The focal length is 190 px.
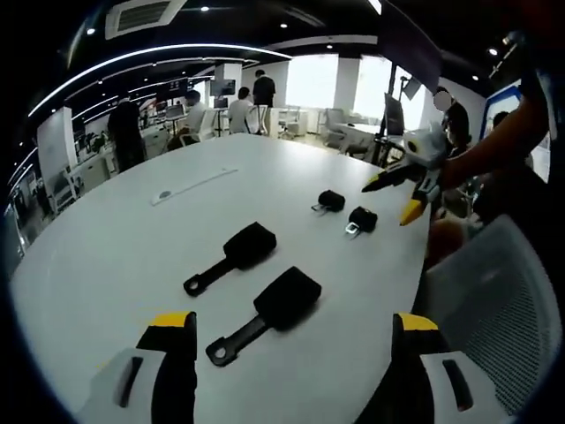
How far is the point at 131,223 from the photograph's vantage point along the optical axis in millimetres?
331

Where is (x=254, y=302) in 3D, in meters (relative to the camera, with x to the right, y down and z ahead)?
(-0.043, 0.091, 0.204)

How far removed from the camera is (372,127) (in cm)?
247.3

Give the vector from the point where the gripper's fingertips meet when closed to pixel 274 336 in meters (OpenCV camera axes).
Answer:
(-0.023, 0.071, 0.075)

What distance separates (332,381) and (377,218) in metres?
0.310

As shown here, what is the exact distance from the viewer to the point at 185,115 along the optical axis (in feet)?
7.930

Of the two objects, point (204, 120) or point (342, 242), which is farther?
point (204, 120)

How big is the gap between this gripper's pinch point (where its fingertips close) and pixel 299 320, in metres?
0.111

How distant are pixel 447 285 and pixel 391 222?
210 millimetres

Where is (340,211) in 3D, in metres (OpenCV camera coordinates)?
(0.110, -0.030, 0.407)

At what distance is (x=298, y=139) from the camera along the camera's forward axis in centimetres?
426.4

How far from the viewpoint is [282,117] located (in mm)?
4442

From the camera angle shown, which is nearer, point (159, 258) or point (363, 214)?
point (159, 258)

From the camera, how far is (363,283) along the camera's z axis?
257mm

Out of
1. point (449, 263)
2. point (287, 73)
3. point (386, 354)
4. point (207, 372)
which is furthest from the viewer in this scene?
point (287, 73)

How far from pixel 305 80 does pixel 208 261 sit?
592.6 centimetres

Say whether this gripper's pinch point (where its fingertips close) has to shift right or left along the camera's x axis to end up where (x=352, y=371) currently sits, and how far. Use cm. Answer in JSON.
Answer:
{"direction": "right", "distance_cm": 6.6}

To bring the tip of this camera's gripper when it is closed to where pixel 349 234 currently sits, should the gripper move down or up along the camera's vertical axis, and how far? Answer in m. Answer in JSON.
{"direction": "up", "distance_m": 0.040}

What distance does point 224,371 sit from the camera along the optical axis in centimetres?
14.8

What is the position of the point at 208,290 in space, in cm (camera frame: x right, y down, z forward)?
(-11.5, 9.1, 23.2)

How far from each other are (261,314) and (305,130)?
17.731 feet

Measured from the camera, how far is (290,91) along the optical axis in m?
4.734

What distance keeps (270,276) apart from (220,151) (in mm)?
719

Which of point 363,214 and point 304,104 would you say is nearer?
point 363,214

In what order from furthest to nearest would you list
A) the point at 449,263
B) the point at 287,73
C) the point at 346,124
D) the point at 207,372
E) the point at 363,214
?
the point at 287,73 > the point at 346,124 > the point at 363,214 > the point at 449,263 > the point at 207,372

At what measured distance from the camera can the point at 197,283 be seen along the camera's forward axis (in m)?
0.232

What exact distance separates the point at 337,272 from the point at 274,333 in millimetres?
132
